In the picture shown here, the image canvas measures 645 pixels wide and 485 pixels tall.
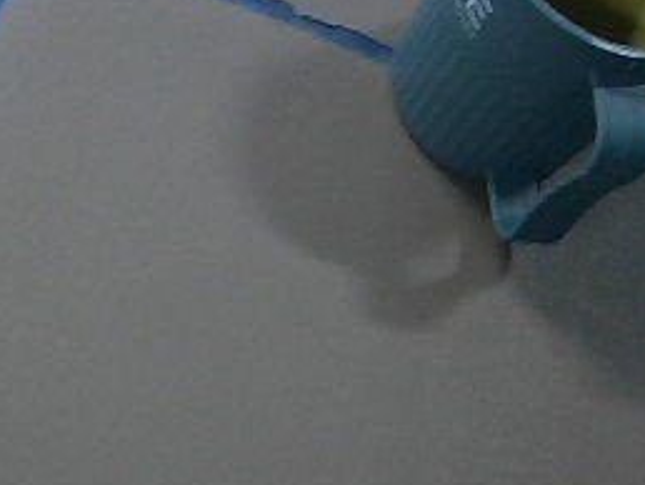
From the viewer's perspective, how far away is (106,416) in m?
0.346

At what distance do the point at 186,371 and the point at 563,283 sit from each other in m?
0.137

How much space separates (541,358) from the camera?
1.303 ft

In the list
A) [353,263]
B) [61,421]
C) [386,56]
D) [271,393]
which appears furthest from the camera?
[386,56]

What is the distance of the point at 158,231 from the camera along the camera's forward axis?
1.221 feet

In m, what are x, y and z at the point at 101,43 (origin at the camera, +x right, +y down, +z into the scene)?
(-0.076, -0.068, 0.391)

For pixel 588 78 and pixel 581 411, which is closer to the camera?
pixel 588 78

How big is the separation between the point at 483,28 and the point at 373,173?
0.065 metres

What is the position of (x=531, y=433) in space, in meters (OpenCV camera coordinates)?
(0.067, 0.061, 0.386)

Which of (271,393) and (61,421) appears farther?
(271,393)

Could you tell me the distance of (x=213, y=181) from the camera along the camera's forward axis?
38.5cm

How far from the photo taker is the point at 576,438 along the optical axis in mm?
391

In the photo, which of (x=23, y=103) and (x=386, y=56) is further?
(x=386, y=56)

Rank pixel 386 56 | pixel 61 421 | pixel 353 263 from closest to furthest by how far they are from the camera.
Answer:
pixel 61 421, pixel 353 263, pixel 386 56

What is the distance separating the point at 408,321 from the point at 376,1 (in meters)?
0.125

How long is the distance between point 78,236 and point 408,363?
11.3cm

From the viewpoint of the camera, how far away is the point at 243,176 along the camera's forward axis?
1.276ft

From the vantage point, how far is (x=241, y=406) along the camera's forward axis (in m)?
0.361

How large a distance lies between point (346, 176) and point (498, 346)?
0.076 m

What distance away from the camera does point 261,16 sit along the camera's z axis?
0.416 m

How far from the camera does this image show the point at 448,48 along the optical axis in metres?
0.389

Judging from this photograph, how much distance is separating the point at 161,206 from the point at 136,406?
0.216 feet

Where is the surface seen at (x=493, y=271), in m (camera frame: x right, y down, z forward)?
(0.058, 0.009, 0.402)
